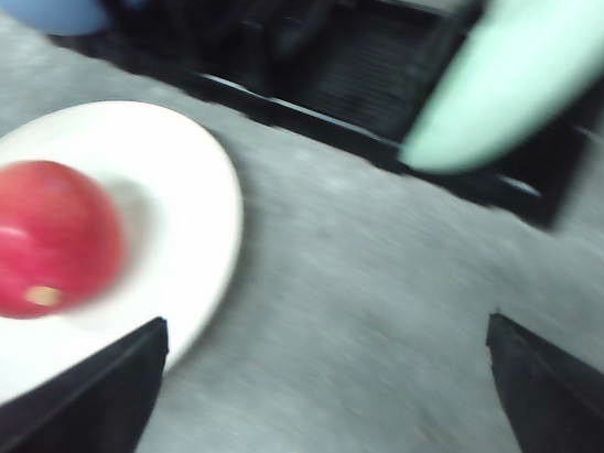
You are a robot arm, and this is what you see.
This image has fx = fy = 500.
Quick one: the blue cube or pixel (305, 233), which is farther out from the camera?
no blue cube in this image
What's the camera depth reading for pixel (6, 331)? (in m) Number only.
0.289
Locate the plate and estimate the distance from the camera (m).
(191, 185), 0.310m
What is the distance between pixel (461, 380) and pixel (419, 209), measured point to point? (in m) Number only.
0.091
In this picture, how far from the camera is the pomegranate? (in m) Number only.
0.227
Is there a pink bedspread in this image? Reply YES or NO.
NO
